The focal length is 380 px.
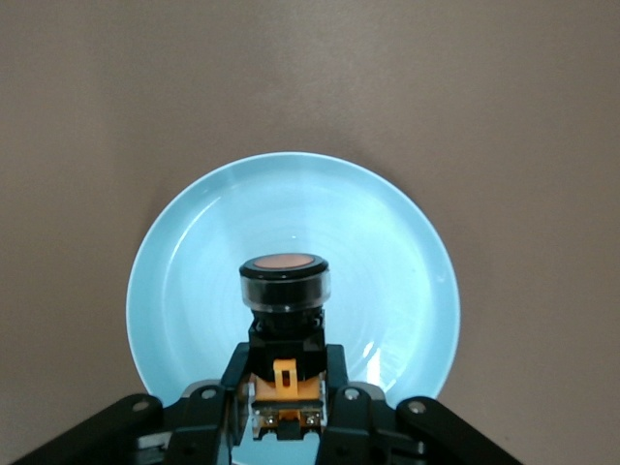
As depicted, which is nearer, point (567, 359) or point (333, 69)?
point (333, 69)

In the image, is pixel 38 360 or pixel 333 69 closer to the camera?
pixel 333 69

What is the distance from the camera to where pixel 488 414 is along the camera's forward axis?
237 millimetres

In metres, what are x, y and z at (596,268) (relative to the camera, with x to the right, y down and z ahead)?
(0.171, 0.019, 0.225)

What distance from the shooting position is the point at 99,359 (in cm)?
23.3

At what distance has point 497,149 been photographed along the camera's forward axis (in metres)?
0.216

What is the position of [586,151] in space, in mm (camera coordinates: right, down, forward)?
(159, -49, 216)

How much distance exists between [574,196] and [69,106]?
0.298m

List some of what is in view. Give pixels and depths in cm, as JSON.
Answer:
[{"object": "orange switch", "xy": [285, 291], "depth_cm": 13.1}, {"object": "blue plate", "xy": [291, 203], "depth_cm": 21.6}]

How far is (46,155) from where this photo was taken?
216mm

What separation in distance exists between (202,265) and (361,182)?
10.4 cm

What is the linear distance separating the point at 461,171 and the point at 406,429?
0.515ft

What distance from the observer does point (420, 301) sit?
21.9 centimetres

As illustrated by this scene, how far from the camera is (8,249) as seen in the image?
22.3 centimetres

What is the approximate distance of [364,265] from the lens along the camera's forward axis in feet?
0.723

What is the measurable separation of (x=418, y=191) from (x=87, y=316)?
8.44 inches

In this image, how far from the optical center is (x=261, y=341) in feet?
0.450
